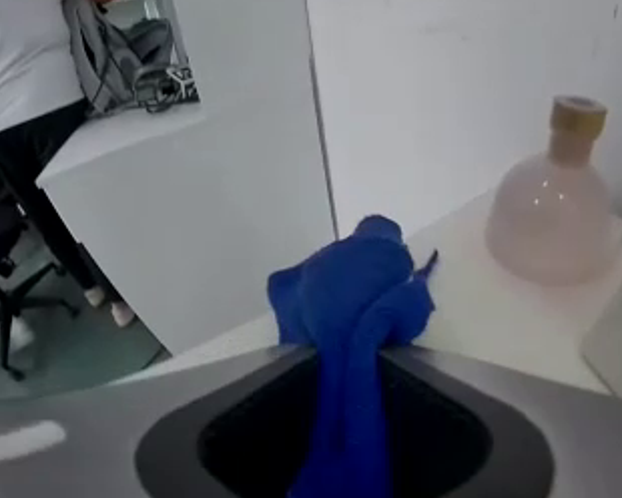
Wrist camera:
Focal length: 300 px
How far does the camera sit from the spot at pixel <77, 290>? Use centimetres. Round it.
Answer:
136 cm
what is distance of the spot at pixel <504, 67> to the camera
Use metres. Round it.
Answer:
0.22 m
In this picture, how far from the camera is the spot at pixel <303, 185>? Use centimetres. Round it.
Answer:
74 cm
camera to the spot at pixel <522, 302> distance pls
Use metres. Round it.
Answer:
0.15 m
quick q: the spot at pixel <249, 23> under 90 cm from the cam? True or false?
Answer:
true
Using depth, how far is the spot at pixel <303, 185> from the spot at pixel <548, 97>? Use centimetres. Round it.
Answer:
59 cm
